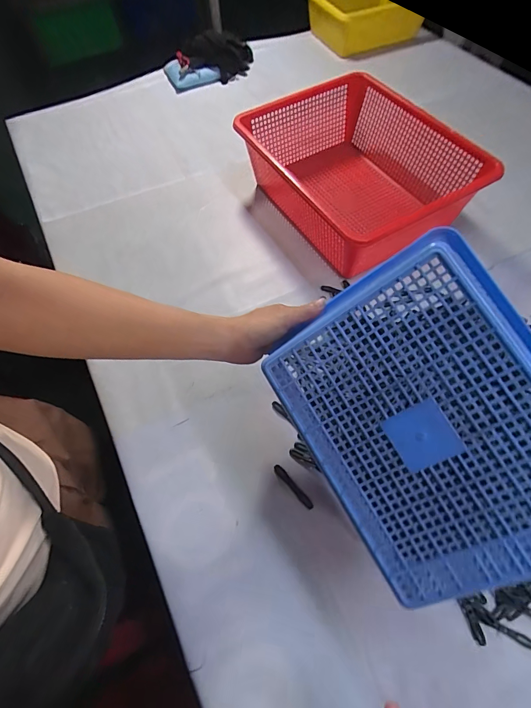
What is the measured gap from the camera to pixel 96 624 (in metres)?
0.281

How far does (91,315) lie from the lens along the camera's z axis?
32.0 centimetres

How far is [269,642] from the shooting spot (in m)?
0.383

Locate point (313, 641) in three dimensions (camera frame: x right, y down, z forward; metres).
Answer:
(0.052, 0.313, 0.381)

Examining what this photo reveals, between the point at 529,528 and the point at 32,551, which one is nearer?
the point at 529,528

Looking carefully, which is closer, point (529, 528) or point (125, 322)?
point (529, 528)

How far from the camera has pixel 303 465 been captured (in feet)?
1.543

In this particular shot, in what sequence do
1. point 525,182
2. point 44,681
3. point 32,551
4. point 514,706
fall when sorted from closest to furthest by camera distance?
point 44,681 → point 32,551 → point 514,706 → point 525,182

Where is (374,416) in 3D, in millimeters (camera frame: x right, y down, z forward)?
(92, 53, 296)

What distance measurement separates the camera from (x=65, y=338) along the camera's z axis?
32.1 centimetres

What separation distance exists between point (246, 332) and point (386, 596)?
338 millimetres

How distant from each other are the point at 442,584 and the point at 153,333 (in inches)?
13.09

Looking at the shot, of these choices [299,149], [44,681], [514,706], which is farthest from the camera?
[299,149]

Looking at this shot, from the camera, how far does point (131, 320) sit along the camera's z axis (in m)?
0.335

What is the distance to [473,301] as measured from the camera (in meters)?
0.257

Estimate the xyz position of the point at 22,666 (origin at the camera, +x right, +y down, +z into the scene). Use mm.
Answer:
(-174, 224, 250)

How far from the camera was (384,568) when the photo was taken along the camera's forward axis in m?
0.301

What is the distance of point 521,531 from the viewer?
0.845 feet

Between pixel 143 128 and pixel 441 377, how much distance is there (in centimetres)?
93.9

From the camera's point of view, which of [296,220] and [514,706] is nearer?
[514,706]

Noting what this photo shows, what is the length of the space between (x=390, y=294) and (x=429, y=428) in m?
0.112

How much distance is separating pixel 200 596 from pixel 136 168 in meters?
0.838

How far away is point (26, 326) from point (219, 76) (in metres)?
0.917
